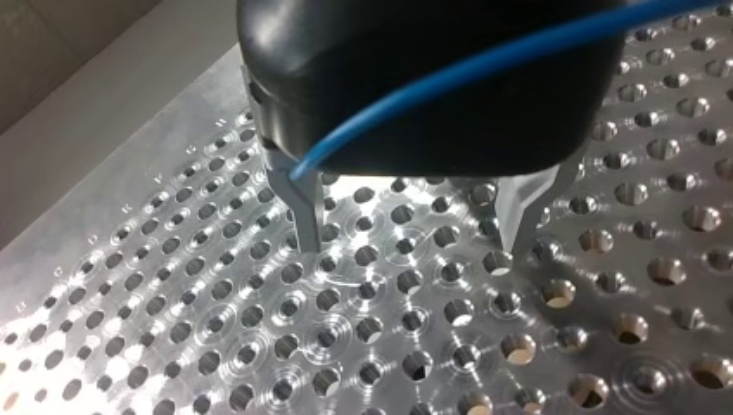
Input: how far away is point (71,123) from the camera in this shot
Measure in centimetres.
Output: approx. 186.9 centimetres
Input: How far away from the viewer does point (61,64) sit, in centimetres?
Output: approx. 209.2 centimetres
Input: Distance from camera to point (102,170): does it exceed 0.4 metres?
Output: no
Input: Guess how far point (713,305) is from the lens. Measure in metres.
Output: approx. 0.134 metres
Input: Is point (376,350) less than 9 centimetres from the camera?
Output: no
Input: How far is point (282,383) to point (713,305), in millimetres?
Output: approx. 122 millimetres
